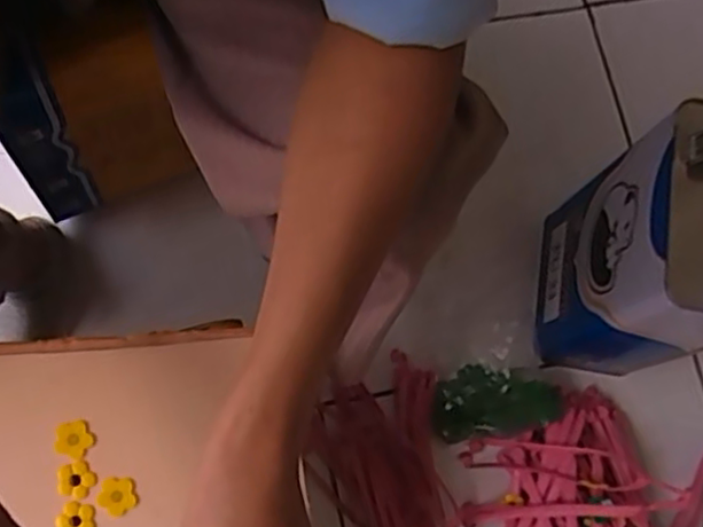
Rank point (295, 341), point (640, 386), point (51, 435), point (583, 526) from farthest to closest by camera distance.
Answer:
point (640, 386), point (583, 526), point (51, 435), point (295, 341)

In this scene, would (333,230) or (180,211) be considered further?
(180,211)

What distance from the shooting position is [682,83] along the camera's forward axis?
114.1 centimetres

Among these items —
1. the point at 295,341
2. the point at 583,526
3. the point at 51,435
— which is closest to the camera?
the point at 295,341

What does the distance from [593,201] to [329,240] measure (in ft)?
1.53

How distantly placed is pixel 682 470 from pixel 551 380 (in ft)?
0.51

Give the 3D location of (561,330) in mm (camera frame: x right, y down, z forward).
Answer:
(196, 66, 719)

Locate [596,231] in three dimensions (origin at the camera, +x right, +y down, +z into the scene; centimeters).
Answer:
(21.2, -2.5, 67.5)

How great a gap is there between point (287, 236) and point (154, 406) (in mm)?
213

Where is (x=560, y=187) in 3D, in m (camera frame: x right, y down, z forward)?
(0.228, -0.082, 0.856)

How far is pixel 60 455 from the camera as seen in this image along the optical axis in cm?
43.5

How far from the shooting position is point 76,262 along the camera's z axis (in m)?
0.71

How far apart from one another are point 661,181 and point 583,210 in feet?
0.42

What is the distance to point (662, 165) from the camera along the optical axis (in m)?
0.59

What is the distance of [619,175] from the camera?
658 millimetres

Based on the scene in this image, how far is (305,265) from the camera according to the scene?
0.29 m

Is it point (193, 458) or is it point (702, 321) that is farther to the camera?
point (702, 321)

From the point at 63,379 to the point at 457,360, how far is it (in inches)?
14.38

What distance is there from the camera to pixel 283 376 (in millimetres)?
270

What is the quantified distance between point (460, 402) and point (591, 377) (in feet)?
0.51

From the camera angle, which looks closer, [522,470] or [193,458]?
[193,458]

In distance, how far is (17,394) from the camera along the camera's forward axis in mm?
438

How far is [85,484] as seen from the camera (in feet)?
1.42
